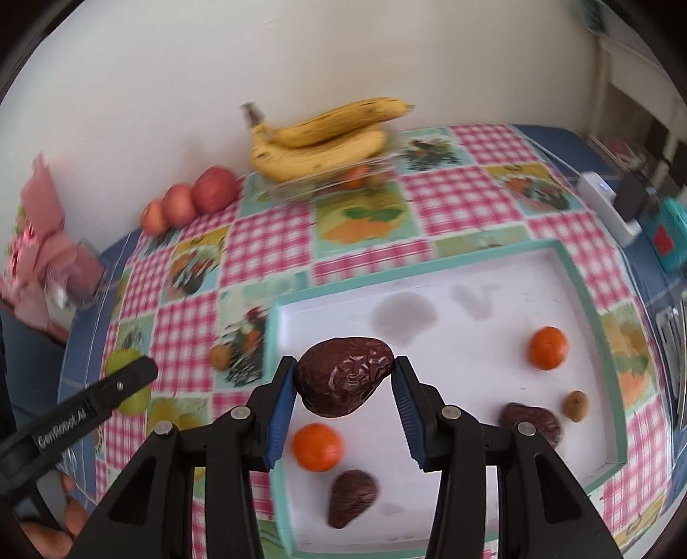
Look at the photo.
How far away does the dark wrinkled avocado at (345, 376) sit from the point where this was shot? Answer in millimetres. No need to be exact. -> About 101 millimeters.
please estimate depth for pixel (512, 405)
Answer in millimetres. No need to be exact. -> Approximately 155 millimeters.
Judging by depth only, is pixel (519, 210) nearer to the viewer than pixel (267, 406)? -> no
